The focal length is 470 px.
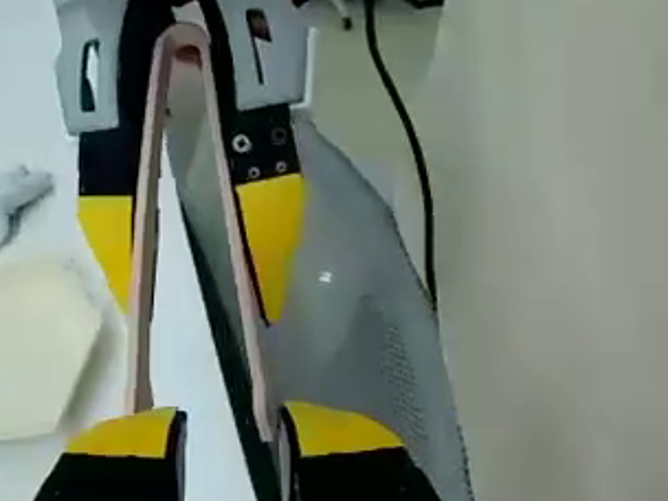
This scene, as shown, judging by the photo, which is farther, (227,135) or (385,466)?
(227,135)

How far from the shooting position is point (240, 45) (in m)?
0.133

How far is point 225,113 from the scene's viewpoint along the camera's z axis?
135mm

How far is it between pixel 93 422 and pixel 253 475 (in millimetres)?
145

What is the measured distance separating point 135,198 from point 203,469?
11.00 inches

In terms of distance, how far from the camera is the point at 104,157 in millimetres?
135

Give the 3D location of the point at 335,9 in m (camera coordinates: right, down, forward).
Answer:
(0.054, -1.257, 2.239)

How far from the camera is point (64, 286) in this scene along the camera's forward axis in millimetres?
408

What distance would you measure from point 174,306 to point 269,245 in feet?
1.018

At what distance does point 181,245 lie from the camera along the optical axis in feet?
1.496

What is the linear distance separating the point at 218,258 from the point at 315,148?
0.188 meters

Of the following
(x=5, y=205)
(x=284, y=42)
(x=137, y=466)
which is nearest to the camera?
(x=137, y=466)

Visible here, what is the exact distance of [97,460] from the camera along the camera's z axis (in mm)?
77

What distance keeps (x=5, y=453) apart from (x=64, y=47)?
0.375 meters

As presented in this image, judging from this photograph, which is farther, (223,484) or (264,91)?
(223,484)

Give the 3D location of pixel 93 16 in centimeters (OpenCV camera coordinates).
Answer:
(-8.1, -8.1, 13.0)

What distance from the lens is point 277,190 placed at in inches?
5.43

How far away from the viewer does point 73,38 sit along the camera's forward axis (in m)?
0.131

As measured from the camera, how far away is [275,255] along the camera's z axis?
14.0cm

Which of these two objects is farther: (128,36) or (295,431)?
(128,36)

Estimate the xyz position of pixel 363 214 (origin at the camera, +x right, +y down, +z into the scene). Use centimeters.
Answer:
(2.1, -2.5, 32.2)

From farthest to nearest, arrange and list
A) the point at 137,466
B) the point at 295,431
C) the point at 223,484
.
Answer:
the point at 223,484, the point at 295,431, the point at 137,466

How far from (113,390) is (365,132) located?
1.507 m
